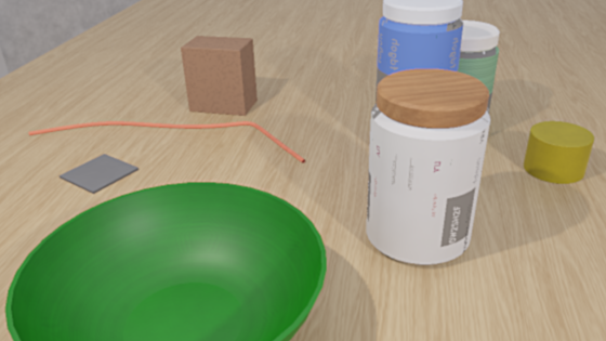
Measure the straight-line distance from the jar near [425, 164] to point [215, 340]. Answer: around 0.171 m
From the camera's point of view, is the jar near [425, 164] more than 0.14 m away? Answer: yes
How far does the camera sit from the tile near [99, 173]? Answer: around 0.518 m
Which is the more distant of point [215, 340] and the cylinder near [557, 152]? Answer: the cylinder near [557, 152]
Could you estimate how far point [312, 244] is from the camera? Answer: around 0.345 m
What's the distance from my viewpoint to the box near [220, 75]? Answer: around 0.613 m
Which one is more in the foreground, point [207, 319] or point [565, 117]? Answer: point [207, 319]
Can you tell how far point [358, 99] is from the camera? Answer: around 0.667 m
